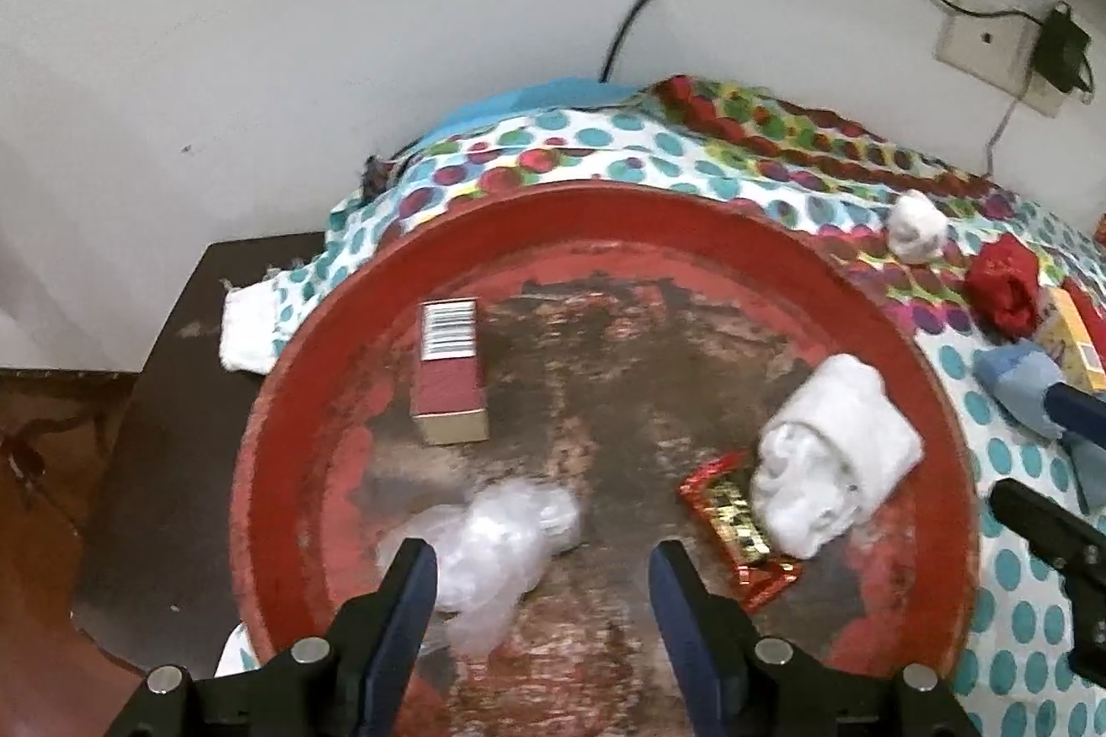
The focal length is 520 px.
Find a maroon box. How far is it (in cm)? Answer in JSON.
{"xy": [450, 374], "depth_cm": 21.9}
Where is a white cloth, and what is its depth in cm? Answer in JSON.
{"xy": [829, 452], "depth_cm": 18.5}
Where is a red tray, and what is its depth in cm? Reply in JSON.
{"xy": [280, 419], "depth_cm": 21.1}
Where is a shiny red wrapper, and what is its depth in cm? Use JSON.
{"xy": [734, 528], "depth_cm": 19.3}
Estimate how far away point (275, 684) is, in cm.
6.4
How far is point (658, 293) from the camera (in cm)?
27.6
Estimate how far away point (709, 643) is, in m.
0.079
